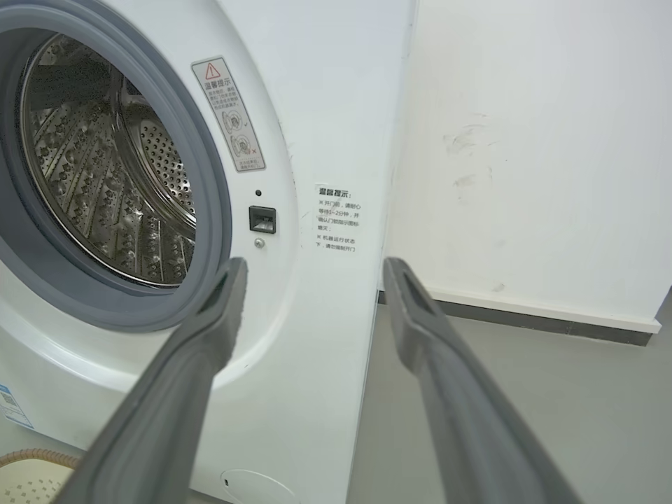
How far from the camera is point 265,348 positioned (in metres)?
0.324

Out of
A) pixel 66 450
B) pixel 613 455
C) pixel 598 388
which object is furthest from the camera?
pixel 598 388

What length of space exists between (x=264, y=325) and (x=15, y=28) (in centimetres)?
32.8

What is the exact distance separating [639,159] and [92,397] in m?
1.065

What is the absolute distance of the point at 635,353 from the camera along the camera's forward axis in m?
0.876

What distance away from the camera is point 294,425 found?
37.1 centimetres

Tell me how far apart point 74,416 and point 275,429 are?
1.119ft

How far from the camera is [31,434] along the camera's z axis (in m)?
0.572

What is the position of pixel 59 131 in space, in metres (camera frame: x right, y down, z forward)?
(-0.395, -0.172, 0.455)

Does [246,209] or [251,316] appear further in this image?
[251,316]

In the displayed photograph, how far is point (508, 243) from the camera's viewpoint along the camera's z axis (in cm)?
86.0

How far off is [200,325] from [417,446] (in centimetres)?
66.6

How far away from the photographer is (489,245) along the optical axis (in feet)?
2.855

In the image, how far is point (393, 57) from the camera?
19.7 centimetres

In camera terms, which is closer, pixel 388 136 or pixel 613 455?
pixel 388 136

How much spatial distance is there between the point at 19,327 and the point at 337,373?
1.416 feet

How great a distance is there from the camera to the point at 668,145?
70.8 centimetres

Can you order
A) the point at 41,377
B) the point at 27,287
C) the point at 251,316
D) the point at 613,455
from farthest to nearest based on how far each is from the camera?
the point at 613,455
the point at 41,377
the point at 27,287
the point at 251,316

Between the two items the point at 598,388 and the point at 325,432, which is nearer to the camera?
the point at 325,432

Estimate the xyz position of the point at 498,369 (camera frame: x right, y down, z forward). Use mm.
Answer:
(365, 267, 808)

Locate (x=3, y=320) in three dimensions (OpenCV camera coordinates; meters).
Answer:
(-0.438, 0.092, 0.413)

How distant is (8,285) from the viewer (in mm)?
401

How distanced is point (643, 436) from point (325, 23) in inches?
35.30
